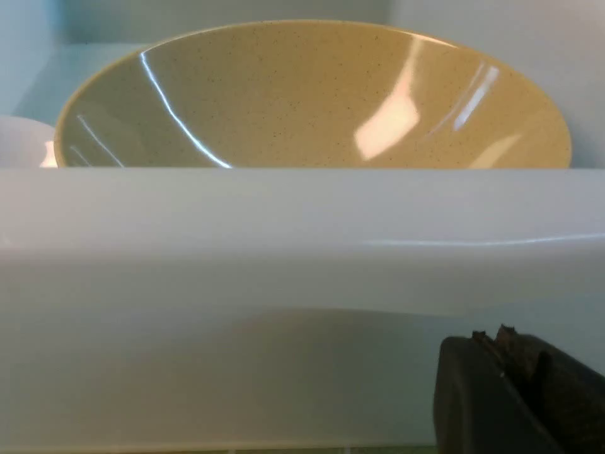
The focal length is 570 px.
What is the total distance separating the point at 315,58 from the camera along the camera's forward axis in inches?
13.74

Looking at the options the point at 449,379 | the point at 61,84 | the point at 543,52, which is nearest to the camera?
the point at 449,379

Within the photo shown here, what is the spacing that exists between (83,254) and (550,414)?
86 millimetres

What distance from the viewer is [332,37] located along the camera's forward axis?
35.0cm

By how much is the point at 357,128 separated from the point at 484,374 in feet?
0.836

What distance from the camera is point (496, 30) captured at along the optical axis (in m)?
0.364

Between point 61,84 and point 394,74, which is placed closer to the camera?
point 394,74

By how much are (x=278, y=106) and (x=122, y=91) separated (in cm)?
9.4

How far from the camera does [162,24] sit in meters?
0.581

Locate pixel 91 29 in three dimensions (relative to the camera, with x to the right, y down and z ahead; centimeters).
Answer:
(-21.6, -20.2, 57.7)

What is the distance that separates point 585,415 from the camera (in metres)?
0.087

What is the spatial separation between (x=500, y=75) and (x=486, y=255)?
20.2cm

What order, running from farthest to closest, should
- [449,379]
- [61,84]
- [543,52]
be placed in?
[61,84] → [543,52] → [449,379]

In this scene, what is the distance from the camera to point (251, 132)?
33.7cm

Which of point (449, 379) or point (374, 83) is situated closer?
point (449, 379)

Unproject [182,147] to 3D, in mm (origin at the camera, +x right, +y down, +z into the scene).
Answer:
(-67, -45, 316)

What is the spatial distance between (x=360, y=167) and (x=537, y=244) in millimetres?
215

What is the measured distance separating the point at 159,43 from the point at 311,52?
91mm

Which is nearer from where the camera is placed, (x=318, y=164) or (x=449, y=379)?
(x=449, y=379)

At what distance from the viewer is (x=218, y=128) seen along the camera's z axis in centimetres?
33.0

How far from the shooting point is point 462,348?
0.109 meters

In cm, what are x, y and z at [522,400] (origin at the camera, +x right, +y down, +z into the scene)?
(3.4, 2.7, 9.0)

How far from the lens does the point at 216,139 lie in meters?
0.328
